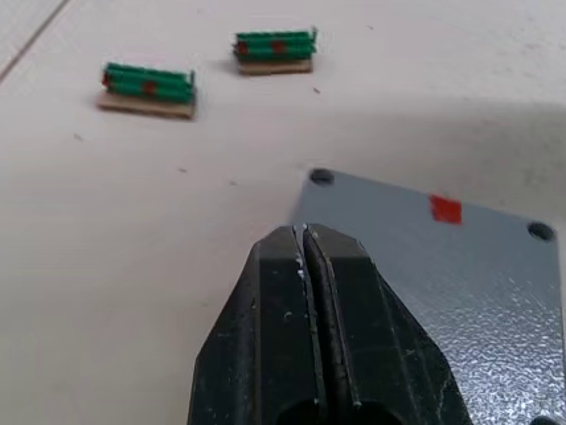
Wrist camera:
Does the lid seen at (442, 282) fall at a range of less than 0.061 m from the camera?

nope

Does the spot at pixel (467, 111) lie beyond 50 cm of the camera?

nope

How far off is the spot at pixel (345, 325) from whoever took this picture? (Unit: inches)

The depth is 2.6 in.

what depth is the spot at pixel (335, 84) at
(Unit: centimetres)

Depth: 29.7 cm.

